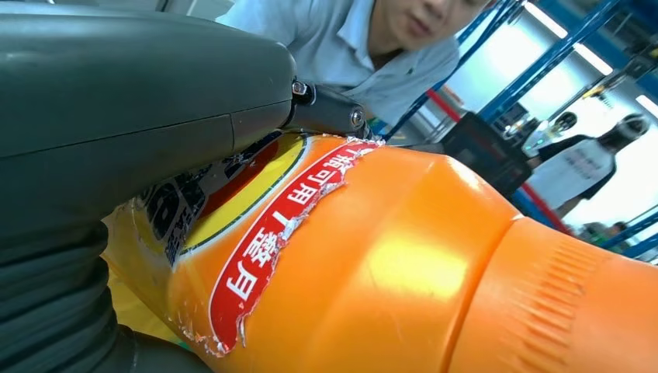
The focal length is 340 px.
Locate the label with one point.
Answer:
(264, 257)

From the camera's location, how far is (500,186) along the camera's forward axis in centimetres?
174.1
